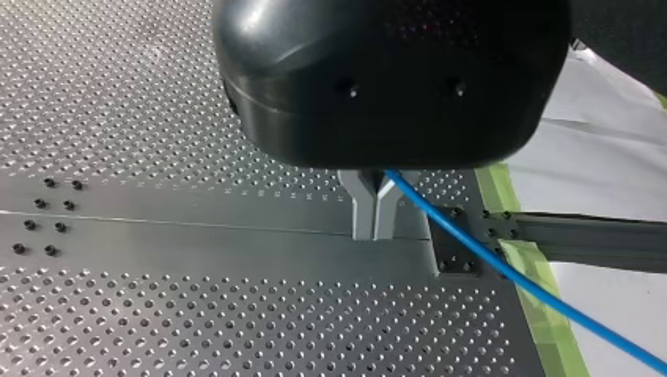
1. please estimate depth for point (58, 104)
Give it in centimeters. Number only.
62.8
2. How far is point (66, 291) from where the picture was taken, in centimeters? Number only.
47.0
3. Which lies at the greater depth: point (98, 69) or point (243, 203)?
point (98, 69)
4. Please compute the straight-line distance between point (49, 120) and point (243, 203). Give it in centimeters. Number only.
27.5
5. How far is point (49, 120) from me, looking through this camera, in centimeters? Number only.
60.9
6. What's the camera's distance to point (205, 27), in centimeters? Number only.
79.1
7. Please tell me the depth of point (125, 135) as seen from the camera. Give it in centimeters. Number only.
61.2
8. How distant is point (66, 291) from point (98, 69), in centimeters? Number only.
35.8
